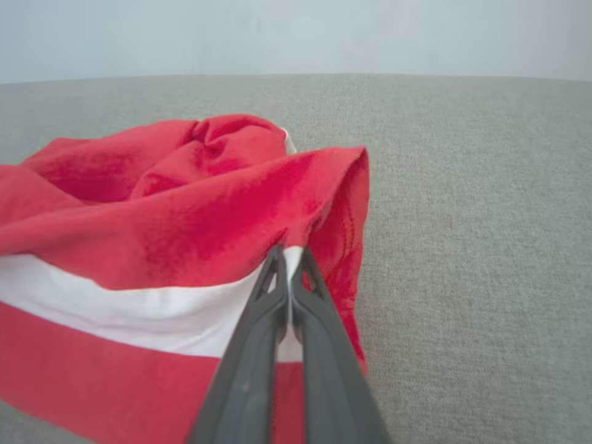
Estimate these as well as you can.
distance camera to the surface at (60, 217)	11.2 cm
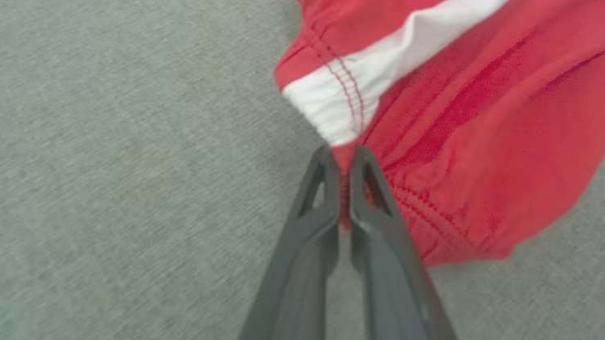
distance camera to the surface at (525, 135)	13.4 cm
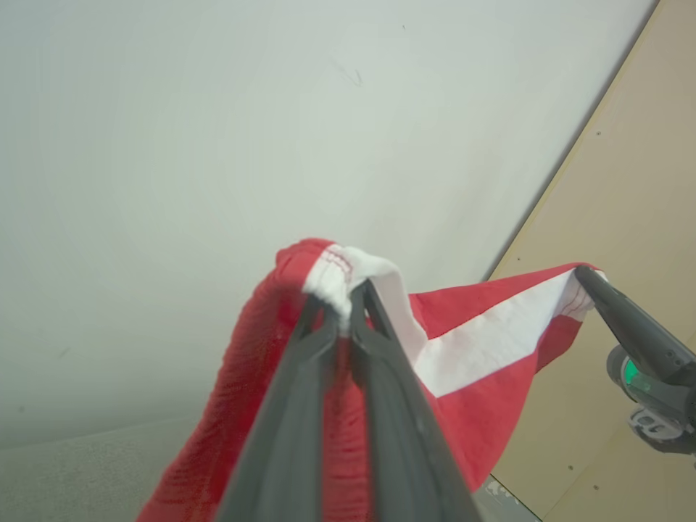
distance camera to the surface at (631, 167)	79.1 cm
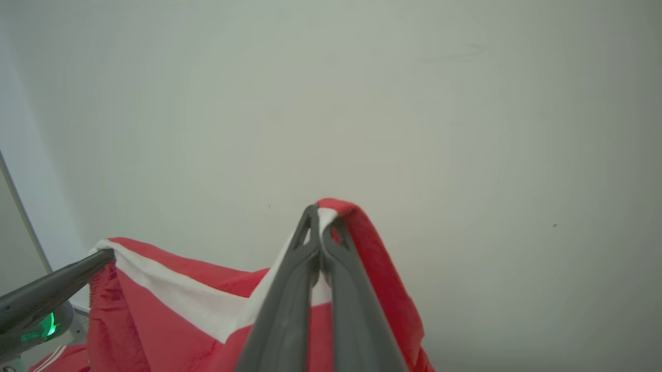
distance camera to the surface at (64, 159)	76.3 cm
